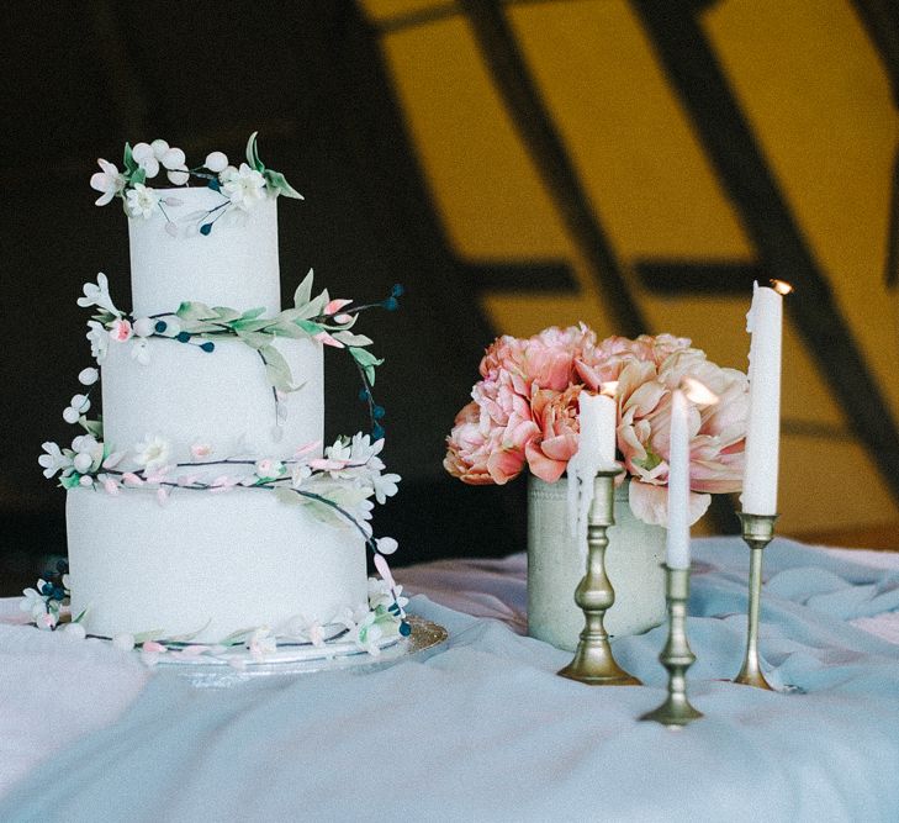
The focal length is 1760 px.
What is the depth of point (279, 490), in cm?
142.1
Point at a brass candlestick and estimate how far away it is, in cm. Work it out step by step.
Position in the image: (598, 596)
Edge pixels: (596, 685), (601, 470)
Size in pixels = √((601 - 596)² + (685 - 470)²) = 215 px
Physical size ≈ 15.6 cm
Depth = focal length × physical size / size in pixels = 1760 × 15.6 / 215 = 127.7 cm
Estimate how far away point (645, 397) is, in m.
1.409
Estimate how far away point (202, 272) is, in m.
1.472
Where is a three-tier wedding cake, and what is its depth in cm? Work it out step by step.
Position in the image: (216, 431)
Edge pixels: (179, 149), (234, 642)
Size in pixels = √((234 - 179)² + (642 - 149)²) = 496 px
Physical size ≈ 40.8 cm
Depth = focal length × physical size / size in pixels = 1760 × 40.8 / 496 = 144.8 cm
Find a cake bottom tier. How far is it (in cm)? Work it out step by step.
Position in the image: (207, 563)
Edge pixels: (69, 558), (365, 570)
Size in pixels = √((365 - 69)² + (570 - 558)²) = 296 px
Physical size ≈ 24.0 cm
Depth = focal length × physical size / size in pixels = 1760 × 24.0 / 296 = 142.7 cm
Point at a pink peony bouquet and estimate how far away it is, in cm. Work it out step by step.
Position in the image: (644, 394)
Edge pixels: (466, 406), (745, 423)
Size in pixels = √((745 - 466)² + (423 - 406)²) = 280 px
Physical size ≈ 22.8 cm
Depth = focal length × physical size / size in pixels = 1760 × 22.8 / 280 = 143.3 cm
